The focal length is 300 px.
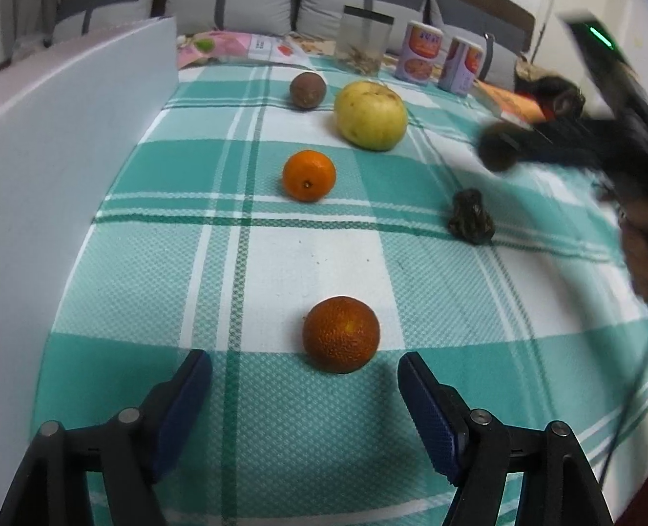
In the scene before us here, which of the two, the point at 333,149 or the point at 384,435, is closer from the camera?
the point at 384,435

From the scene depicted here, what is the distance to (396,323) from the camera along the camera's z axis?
0.144 m

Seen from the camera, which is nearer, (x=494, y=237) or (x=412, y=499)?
(x=412, y=499)

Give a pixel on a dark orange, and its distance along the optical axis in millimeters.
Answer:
[341,333], 110 millimeters

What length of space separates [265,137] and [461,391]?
23.1cm

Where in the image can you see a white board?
[38,187]

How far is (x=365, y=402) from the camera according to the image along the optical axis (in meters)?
0.117

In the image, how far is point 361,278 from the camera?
6.24 inches

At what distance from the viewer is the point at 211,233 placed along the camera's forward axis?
6.35 inches

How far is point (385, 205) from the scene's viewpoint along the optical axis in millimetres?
202

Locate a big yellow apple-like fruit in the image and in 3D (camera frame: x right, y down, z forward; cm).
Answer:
(371, 115), at (3.9, -11.8, 22.0)

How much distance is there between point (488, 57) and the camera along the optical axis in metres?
1.017

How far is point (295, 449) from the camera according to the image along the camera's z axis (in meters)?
0.100

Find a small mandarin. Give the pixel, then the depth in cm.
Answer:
[309,175], 17.2 cm

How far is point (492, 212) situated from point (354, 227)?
0.447ft

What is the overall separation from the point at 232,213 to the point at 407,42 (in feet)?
1.527

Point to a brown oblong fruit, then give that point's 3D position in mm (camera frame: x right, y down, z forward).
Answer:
(306,91), at (-14, -172, 266)

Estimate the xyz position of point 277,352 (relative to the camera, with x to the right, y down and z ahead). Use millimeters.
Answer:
(-20, 39, 126)

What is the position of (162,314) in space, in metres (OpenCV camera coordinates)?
(-0.075, 0.024, 0.125)

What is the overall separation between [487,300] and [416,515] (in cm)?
12.7

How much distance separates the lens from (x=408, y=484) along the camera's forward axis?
9.6cm

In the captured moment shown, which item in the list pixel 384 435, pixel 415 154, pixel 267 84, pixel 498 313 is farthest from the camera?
pixel 267 84
